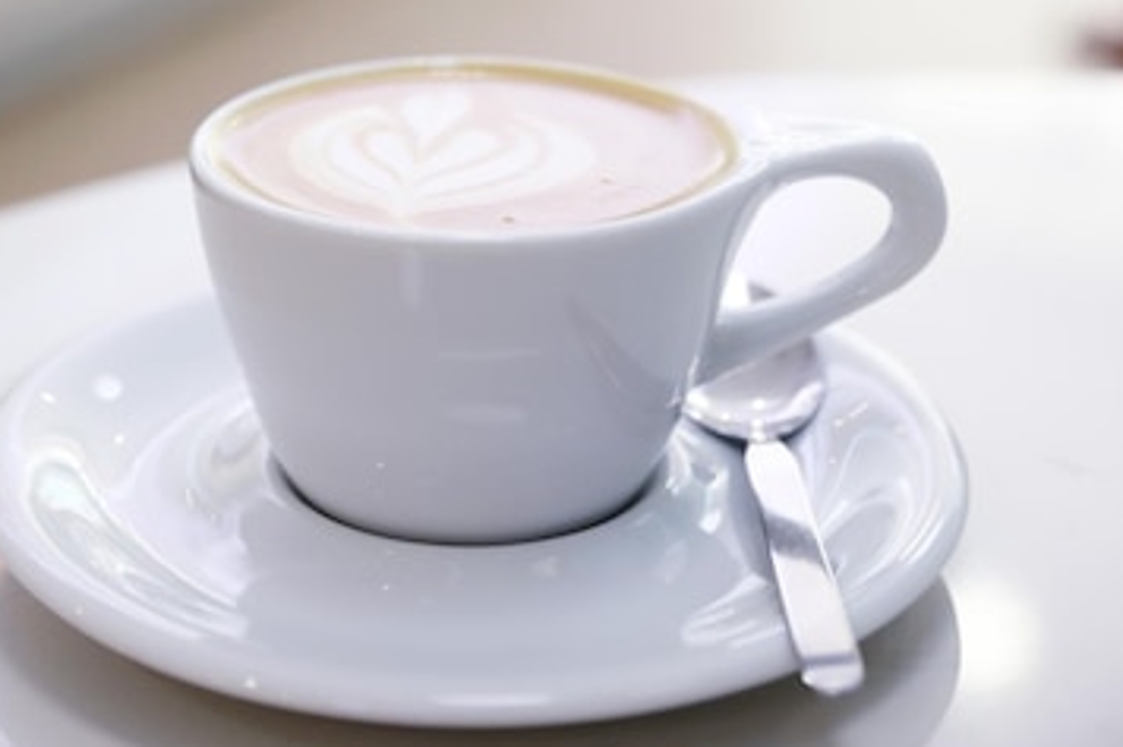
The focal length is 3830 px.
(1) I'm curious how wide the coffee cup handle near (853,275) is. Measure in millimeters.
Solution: roughly 29 mm
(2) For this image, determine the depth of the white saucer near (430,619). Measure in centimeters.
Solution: Close to 57.2 cm.
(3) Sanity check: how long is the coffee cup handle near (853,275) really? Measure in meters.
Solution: 0.052 m end to end.
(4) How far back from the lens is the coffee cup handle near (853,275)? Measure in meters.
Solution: I'd say 0.632 m.
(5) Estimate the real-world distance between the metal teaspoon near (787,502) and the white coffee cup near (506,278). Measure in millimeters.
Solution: It's about 58 mm.
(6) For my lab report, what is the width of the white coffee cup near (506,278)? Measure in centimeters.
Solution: Close to 7.6 cm.
